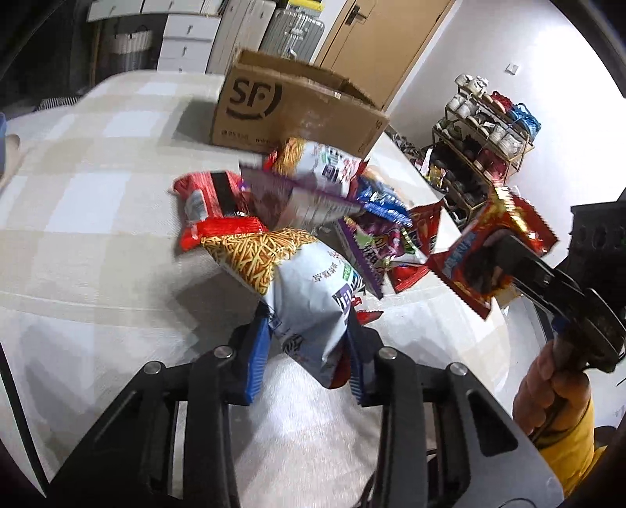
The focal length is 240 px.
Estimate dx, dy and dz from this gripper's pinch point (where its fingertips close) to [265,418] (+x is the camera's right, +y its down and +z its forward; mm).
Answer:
(-31, 83, 5)

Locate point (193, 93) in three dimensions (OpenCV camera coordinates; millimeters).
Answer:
(-244, -325, 387)

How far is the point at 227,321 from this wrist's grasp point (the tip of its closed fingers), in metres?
0.079

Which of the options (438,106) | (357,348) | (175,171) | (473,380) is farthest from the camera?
(438,106)

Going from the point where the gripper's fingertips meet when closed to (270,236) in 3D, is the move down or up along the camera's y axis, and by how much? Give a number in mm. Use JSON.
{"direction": "up", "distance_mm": 41}

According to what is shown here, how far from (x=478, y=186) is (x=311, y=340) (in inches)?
81.51

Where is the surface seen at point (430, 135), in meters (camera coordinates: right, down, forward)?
(1.229, -1.153, 2.057)

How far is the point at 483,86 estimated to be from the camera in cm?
127.4

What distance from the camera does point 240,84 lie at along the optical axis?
22.5 cm

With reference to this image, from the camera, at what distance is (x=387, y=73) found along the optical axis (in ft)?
6.689

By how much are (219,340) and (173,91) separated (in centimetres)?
50.3

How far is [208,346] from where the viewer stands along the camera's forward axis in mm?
155

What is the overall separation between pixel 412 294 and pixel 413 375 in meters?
0.222

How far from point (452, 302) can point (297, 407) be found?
0.253 metres

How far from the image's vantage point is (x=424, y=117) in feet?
6.841

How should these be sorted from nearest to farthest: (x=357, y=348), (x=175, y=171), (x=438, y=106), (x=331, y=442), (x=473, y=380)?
1. (x=473, y=380)
2. (x=357, y=348)
3. (x=331, y=442)
4. (x=175, y=171)
5. (x=438, y=106)

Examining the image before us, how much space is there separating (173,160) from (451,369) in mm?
325

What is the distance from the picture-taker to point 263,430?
0.128 metres

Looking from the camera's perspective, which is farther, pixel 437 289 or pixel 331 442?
pixel 437 289

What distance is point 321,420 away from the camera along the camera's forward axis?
14.8 centimetres

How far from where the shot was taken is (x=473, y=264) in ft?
0.513

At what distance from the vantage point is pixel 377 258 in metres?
0.236

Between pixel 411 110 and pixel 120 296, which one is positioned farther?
pixel 411 110

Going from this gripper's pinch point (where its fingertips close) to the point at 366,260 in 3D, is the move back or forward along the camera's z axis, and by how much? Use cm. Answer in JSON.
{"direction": "forward", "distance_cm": 10.2}

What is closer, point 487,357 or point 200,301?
point 200,301

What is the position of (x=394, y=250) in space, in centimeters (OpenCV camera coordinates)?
(8.6, 0.2, 23.7)

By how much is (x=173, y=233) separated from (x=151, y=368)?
0.534ft
